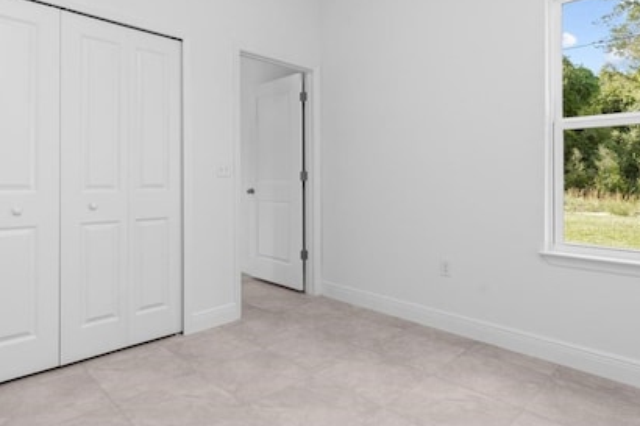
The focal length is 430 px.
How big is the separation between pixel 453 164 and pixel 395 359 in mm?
1408

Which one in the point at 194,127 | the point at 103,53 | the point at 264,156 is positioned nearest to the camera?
the point at 103,53

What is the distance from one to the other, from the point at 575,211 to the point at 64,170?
10.2 feet

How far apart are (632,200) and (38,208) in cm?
338

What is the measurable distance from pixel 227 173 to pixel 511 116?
2.05 m

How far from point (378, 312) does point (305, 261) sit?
910 millimetres

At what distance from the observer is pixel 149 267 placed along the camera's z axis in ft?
9.49

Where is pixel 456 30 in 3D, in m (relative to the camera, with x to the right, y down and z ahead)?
(0.97, -1.32, 3.07)

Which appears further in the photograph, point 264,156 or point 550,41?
point 264,156

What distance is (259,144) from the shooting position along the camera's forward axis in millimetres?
4625

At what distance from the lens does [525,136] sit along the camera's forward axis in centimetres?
279

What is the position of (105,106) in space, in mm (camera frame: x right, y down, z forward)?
(-1356, -672, 2591)

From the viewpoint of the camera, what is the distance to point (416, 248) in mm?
3424

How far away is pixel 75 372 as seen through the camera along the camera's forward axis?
247 cm

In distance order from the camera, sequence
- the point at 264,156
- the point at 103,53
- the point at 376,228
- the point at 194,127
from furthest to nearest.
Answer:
the point at 264,156 → the point at 376,228 → the point at 194,127 → the point at 103,53

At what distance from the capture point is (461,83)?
306 cm

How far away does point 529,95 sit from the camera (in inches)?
108

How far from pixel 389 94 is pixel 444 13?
712mm

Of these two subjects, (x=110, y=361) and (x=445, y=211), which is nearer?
(x=110, y=361)

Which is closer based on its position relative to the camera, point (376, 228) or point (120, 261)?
point (120, 261)

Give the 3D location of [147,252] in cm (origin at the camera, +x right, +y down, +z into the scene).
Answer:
(-118, 26, 288)

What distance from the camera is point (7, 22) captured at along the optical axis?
2179mm

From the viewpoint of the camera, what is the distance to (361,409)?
2.15 metres
